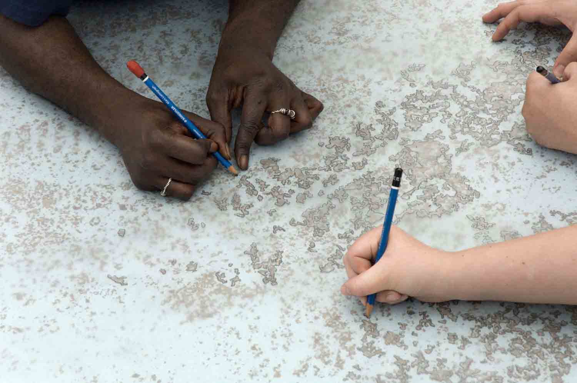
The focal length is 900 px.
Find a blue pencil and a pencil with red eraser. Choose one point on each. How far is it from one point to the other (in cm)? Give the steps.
Blue pencil: at (385, 230), depth ≈ 90.6 cm
Pencil with red eraser: at (176, 110), depth ≈ 104.6 cm
Gap across the image ≈ 26.3 cm
Depth gap = 104.6 − 90.6 = 14.0 cm
Total distance = √(gap across the image² + depth gap²) = √(26.3² + 14.0²) = 29.8 cm
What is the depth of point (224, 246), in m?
1.018
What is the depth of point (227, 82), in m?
1.089
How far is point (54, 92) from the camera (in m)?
1.123
